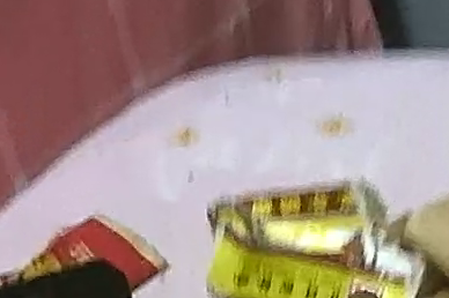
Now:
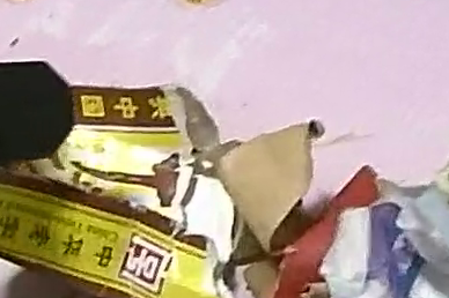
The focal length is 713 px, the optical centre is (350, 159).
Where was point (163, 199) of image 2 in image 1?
[358, 262]
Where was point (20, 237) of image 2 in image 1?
[272, 291]
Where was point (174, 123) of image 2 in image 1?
[356, 208]
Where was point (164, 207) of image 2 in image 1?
[371, 260]
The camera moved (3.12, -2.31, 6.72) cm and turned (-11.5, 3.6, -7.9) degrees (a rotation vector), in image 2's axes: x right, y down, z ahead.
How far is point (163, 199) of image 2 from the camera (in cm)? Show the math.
In image 1: (358, 262)
Lens distortion: too large to triangulate
Depth ≈ 14.9 cm
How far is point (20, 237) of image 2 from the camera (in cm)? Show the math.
In image 1: (272, 291)
Lens distortion: too large to triangulate
Depth ≈ 13.5 cm
